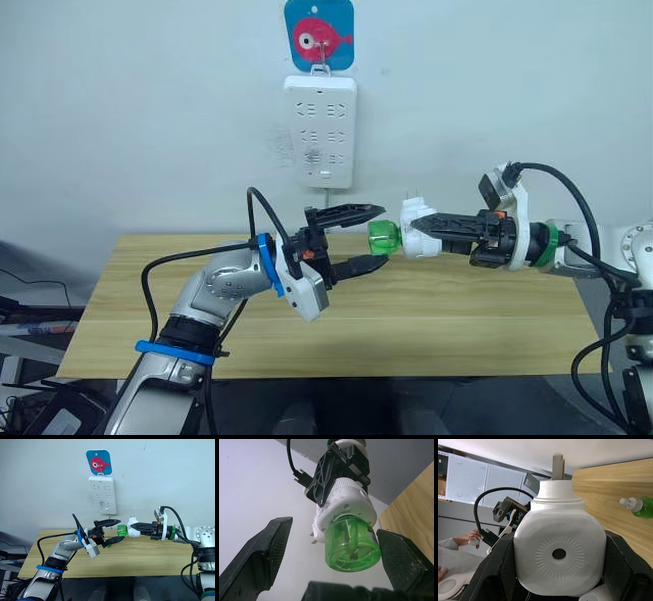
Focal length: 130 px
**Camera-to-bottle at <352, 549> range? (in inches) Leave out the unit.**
3.7

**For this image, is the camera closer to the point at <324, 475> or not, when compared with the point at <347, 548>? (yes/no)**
No.

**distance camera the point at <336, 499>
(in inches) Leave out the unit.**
4.2

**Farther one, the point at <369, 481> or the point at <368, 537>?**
point at <369, 481>

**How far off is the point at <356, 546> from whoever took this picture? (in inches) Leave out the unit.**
3.7

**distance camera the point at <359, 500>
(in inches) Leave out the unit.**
4.1

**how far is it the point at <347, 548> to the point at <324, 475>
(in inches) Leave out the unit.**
3.0

